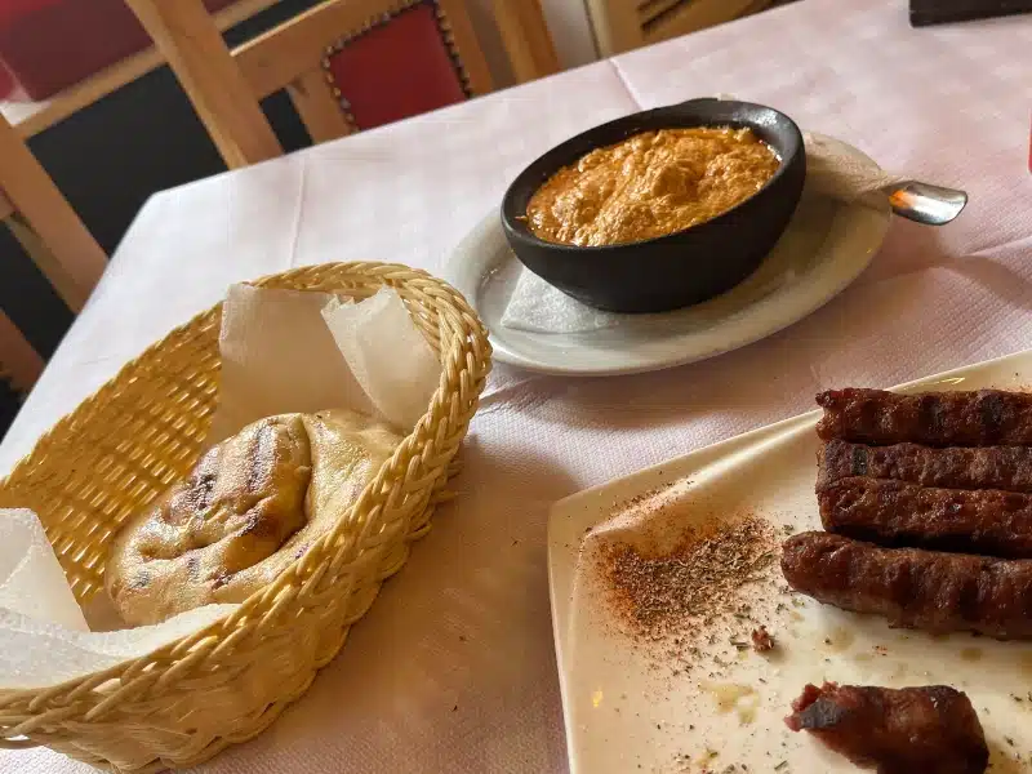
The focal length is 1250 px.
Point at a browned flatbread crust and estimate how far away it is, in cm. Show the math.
Position in the image: (244, 512)
Edge pixels: (112, 600), (378, 422)
Span in the image = sqrt((378 - 112)**2 + (600 - 422)**2) = 320 px
Actual span ~ 15.0 cm
Distance from the camera = focal length * actual span / span in the image = 1250 * 15.0 / 320 = 58.6 cm
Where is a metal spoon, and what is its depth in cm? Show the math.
Position in the image: (925, 201)
Edge pixels: (889, 198), (962, 207)
Span in the image = sqrt((962 - 889)**2 + (207 - 198)**2) = 74 px
Actual span ~ 4.0 cm
Distance from the camera = focal length * actual span / span in the image = 1250 * 4.0 / 74 = 67.6 cm
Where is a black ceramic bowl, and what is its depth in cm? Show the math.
Position in the image: (672, 252)
Edge pixels: (525, 265), (804, 172)
Span in the image = sqrt((804 - 525)**2 + (265 - 172)**2) = 294 px
Actual span ~ 15.0 cm
Distance from the camera = focal length * actual span / span in the image = 1250 * 15.0 / 294 = 63.8 cm
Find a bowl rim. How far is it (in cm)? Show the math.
Position in the image: (663, 239)
Edge pixels: (503, 228), (797, 128)
Span in the image = sqrt((797 - 503)**2 + (228 - 128)**2) = 311 px
Actual span ~ 16.5 cm
Distance from the camera = focal length * actual span / span in the image = 1250 * 16.5 / 311 = 66.3 cm
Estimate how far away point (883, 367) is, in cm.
61.1
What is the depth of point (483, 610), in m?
0.562
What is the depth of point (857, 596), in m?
0.499
